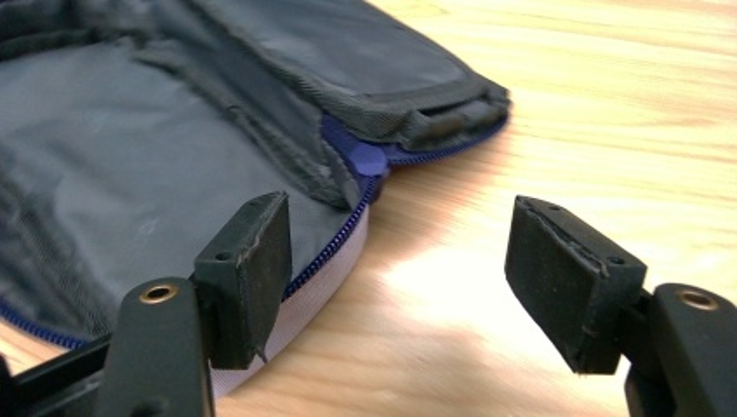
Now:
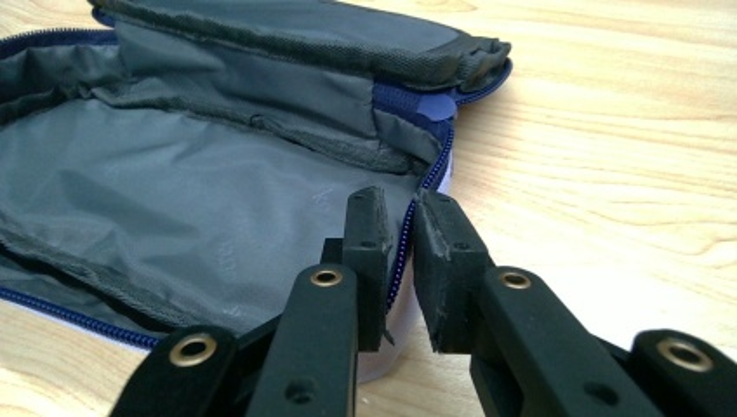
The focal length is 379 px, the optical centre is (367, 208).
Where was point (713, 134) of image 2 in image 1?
[683, 139]
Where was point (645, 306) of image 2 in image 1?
hidden
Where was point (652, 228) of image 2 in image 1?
[634, 239]
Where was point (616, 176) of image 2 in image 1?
[596, 186]
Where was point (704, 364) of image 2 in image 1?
on the gripper
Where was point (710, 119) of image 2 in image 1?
[678, 123]
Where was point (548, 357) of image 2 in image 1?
on the gripper
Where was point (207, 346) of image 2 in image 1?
on the gripper
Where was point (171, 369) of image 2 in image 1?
on the gripper
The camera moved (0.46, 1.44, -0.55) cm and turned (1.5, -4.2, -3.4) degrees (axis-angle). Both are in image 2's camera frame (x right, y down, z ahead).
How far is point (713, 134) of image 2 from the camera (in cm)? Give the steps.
In image 1: (683, 139)
Lens distortion: small
With the camera's turn undone = (683, 139) rotated by (-1.5, 4.2, 3.4) degrees = (735, 166)
Shift in y = 166 - 134 = 32 px
Pixels from centre = 166 - 208 = -42 px
Depth = (focal length × move down - pixels from centre × move ahead) / shift = (379 × 1.44 - (-42) × (-0.55)) / 32 = (545.76 - 23.1) / 32 = 522.66 / 32 = 16.3 cm
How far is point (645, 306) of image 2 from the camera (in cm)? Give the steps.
In image 1: hidden, so can't triangulate
Estimated depth ≈ 12.5 cm
